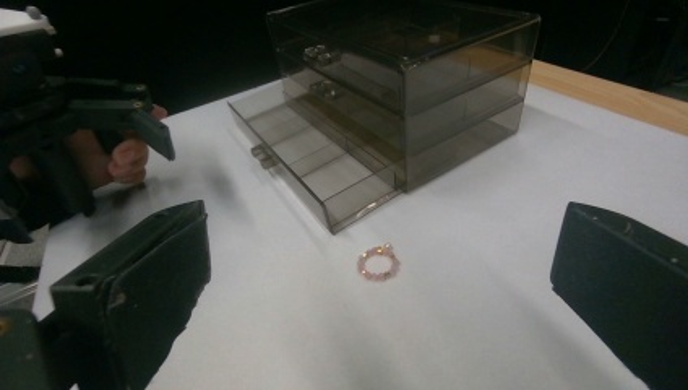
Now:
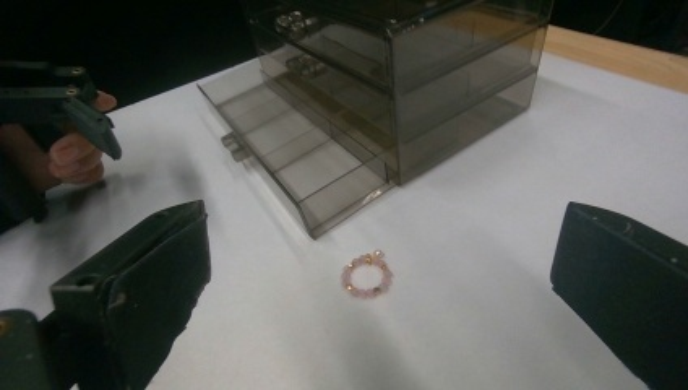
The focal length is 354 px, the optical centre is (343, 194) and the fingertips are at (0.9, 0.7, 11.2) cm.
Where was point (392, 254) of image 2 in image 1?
[399, 247]
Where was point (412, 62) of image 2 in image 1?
[420, 90]
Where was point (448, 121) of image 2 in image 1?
[448, 139]
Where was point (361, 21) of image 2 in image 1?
[377, 56]
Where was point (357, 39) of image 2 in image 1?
[372, 69]
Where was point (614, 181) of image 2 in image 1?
[590, 193]
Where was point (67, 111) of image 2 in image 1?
[134, 120]
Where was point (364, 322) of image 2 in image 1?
[376, 299]
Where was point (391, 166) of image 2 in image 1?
[399, 176]
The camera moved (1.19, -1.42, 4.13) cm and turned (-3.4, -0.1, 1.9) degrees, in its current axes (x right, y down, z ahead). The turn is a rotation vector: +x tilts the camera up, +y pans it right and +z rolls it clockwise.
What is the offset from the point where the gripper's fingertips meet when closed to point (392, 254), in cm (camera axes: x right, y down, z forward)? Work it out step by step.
Match in image 1: (399, 247)
Lens distortion: small
Without the rotation = (399, 247) rotated by (3.4, 0.1, -1.9) degrees = (401, 224)
Shift in y = 224 − 254 = -30 px
Pixels from centre = 224 − 194 = 30 px
Depth = (focal length × move down − pixels from centre × move ahead) ÷ shift = (354 × (-1.42) − 30 × 4.13) ÷ (-30) = (-502.68 − 123.9) ÷ (-30) = -626.58 ÷ (-30) = 20.9 cm
Right of the camera = (x − centre x) × depth ÷ focal length = (392 − 343) × 20.9 ÷ 354 = 2.9 cm
Down from the camera = (y − centre y) × depth ÷ focal length = (254 − 194) × 20.9 ÷ 354 = 3.5 cm
Offset = (right, down, depth) − fingertips = (2.9, 3.5, 20.9) − (0.9, 0.7, 11.2) = (2.0, 2.8, 9.7) cm
Between the fingers? no
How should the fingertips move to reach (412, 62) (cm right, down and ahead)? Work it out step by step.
Match in image 1: (420, 90)
Lens distortion: small
Without the rotation = (420, 90) rotated by (3.4, 0.1, -1.9) degrees = (418, 64)
Shift in x = 418 − 412 = 6 px, too small to triangulate
Estimated depth ≈ 18.8 cm
Right of the camera = (x − centre x) × depth ÷ focal length = (412 − 343) × 18.8 ÷ 354 = 3.7 cm
Down from the camera = (y − centre y) × depth ÷ focal length = (62 − 194) × 18.8 ÷ 354 = -7.0 cm
Offset = (right, down, depth) − fingertips = (3.7, -7.0, 18.8) − (0.9, 0.7, 11.2) = (2.8, -7.7, 7.6) cm
Between the fingers? no
